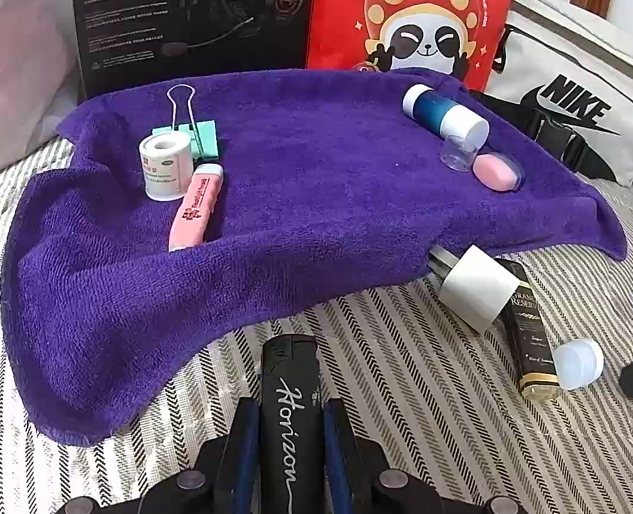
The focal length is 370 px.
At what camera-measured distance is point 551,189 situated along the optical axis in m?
0.248

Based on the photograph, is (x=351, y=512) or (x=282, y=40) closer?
(x=351, y=512)

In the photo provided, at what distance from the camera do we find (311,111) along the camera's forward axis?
0.970 ft

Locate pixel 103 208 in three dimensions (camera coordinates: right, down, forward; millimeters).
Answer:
(-98, -26, 150)

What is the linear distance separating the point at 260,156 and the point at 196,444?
0.589 ft

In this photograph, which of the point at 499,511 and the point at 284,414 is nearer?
the point at 499,511

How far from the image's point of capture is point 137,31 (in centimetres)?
24.1

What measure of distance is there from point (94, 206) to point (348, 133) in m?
0.194

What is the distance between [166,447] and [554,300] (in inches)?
8.33

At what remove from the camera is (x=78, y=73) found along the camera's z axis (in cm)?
24.7

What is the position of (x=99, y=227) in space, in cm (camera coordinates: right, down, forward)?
(-9.0, -1.6, 13.5)

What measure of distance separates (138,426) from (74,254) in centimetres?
6.7

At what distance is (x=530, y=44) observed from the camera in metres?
0.341

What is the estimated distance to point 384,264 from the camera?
0.156 metres

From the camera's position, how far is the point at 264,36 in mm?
293

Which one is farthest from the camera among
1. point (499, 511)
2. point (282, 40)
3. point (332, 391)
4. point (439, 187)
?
point (282, 40)

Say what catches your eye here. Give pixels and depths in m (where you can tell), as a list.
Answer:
- tape roll [162, 165]: 0.175 m
- white charger [475, 286]: 0.146 m
- white Nike bag [589, 98]
- pink eraser [494, 171]: 0.241 m
- blue-and-white bottle [442, 116]: 0.280 m
- pink tube [198, 206]: 0.168 m

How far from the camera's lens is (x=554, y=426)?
126 mm
